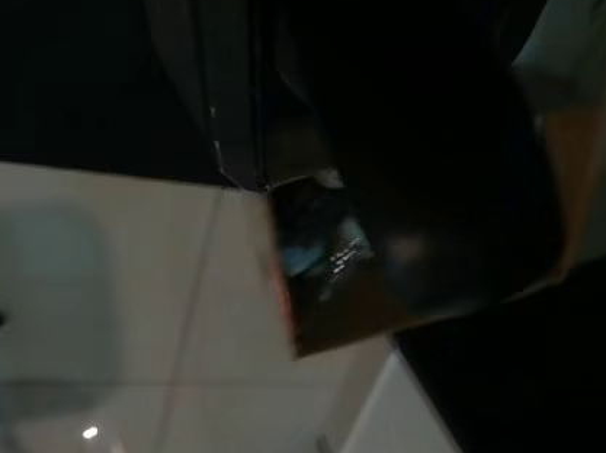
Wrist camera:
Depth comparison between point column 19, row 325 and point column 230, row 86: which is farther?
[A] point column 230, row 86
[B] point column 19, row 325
[B] point column 19, row 325

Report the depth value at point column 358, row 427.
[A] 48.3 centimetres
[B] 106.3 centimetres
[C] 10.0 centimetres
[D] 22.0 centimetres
[B] 106.3 centimetres

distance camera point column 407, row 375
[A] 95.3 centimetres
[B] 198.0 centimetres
[A] 95.3 centimetres

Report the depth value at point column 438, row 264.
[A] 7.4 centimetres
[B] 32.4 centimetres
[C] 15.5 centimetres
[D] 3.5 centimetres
[A] 7.4 centimetres

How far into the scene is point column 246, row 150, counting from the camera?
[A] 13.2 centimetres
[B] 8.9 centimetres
[B] 8.9 centimetres

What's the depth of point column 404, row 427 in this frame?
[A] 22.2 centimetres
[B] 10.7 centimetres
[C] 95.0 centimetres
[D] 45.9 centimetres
[C] 95.0 centimetres

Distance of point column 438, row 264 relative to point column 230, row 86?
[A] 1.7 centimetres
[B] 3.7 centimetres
[B] 3.7 centimetres

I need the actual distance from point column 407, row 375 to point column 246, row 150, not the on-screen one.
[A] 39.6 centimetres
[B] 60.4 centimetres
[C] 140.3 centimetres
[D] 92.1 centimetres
[D] 92.1 centimetres

